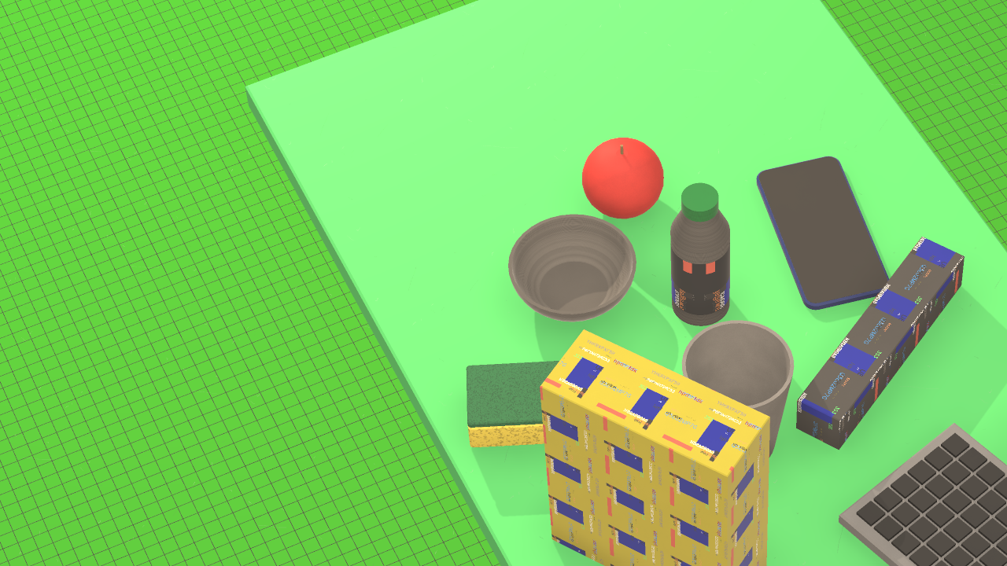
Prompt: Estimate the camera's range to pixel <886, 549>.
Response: About 2.29 meters.

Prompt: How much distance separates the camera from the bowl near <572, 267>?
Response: About 2.50 meters.

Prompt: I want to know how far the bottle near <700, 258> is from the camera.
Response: About 2.38 meters.

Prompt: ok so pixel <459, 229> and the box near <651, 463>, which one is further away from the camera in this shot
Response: Pixel <459, 229>.

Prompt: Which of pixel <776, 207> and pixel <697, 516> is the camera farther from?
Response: Pixel <776, 207>.

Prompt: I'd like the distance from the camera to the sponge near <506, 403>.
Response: About 2.37 meters.

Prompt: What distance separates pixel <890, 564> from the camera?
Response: About 2.29 meters.

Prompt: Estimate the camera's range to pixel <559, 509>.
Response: About 2.29 meters.

